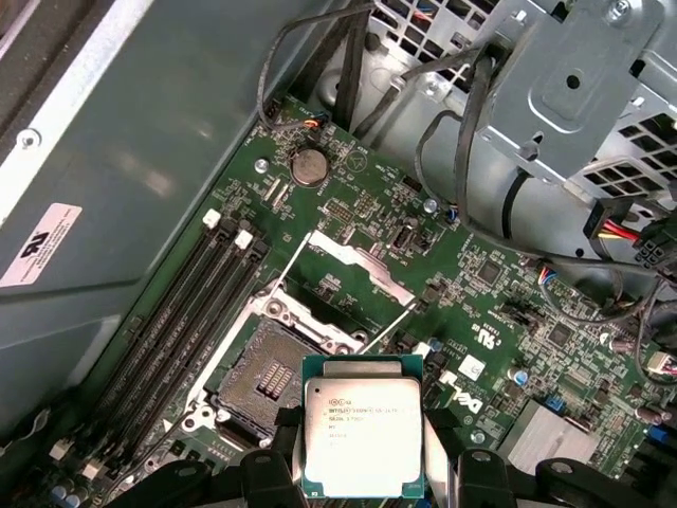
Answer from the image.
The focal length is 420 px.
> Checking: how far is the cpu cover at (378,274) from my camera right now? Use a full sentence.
From the lens, the cpu cover at (378,274) is about 0.24 meters away.
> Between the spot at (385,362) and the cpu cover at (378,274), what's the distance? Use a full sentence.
A string stretched from the spot at (385,362) to the cpu cover at (378,274) would measure 0.10 meters.
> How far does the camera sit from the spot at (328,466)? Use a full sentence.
The spot at (328,466) lies at roughly 0.15 meters from the camera.
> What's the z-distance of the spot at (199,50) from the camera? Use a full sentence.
Seen from the camera, the spot at (199,50) lies at a depth of 0.14 meters.
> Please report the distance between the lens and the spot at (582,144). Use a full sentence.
The spot at (582,144) appears at a camera distance of 0.17 meters.
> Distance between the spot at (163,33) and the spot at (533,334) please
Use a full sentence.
A string stretched from the spot at (163,33) to the spot at (533,334) would measure 0.24 meters.
